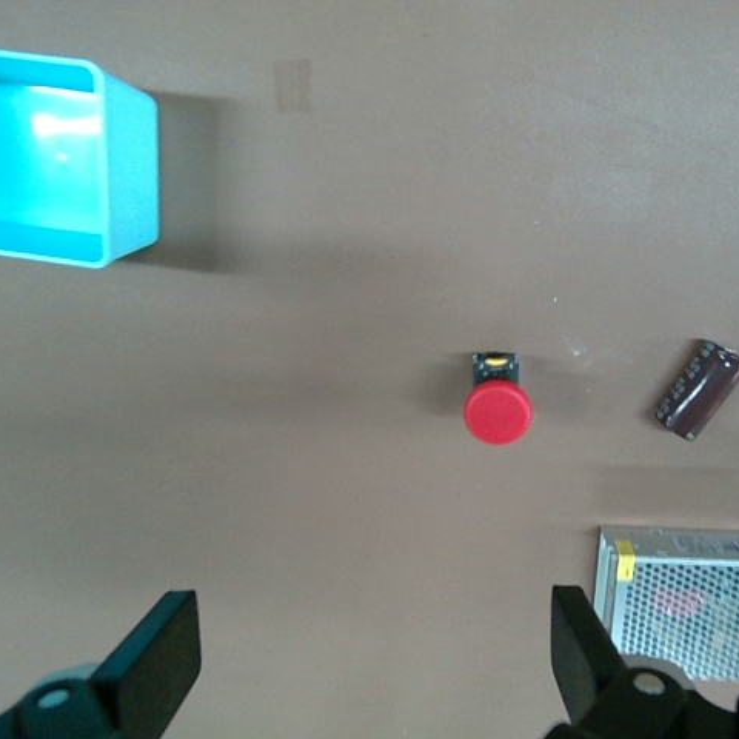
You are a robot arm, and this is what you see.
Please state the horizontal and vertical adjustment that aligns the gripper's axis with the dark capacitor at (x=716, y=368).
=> Right: 19.7 centimeters, then up: 4.9 centimeters
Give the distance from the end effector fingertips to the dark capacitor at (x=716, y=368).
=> 29.2 centimeters
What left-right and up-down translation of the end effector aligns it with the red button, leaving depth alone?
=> Right: 5.6 centimeters, then up: 2.7 centimeters
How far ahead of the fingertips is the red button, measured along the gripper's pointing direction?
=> 17.6 centimeters
